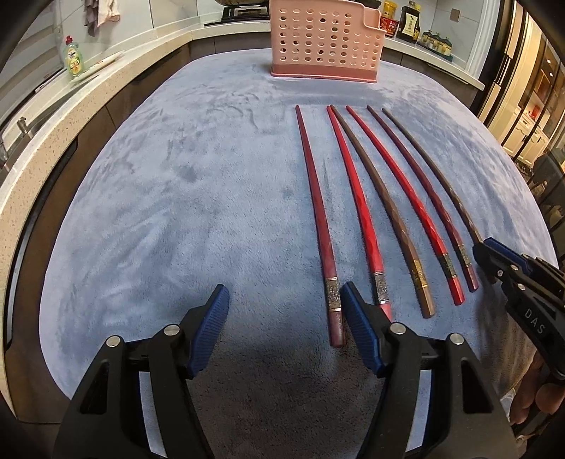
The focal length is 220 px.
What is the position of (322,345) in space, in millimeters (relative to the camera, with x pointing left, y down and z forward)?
(-21, 63, 104)

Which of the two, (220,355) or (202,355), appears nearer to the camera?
(202,355)

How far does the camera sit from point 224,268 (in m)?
0.126

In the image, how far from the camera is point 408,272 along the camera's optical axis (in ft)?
0.406

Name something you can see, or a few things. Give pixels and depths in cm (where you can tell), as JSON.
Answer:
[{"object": "blue-grey cloth", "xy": [177, 212], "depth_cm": 14.6}, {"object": "pink perforated utensil holder", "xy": [325, 39]}, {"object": "dish soap bottle", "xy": [72, 58]}]

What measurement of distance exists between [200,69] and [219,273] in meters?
0.430

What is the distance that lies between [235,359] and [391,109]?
0.318m

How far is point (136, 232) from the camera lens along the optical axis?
13.8 centimetres

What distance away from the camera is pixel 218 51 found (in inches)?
21.76

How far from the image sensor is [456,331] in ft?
0.327

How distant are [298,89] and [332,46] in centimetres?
10.6

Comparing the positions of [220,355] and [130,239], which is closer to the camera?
[220,355]

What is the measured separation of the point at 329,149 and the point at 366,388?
0.604ft

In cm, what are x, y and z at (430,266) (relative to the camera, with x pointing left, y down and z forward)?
(-10.3, 2.6, 12.5)

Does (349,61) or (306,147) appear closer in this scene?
(306,147)

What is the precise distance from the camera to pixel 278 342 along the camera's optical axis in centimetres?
10.5

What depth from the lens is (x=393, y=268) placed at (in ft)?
0.411

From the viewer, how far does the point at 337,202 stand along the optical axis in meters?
0.152
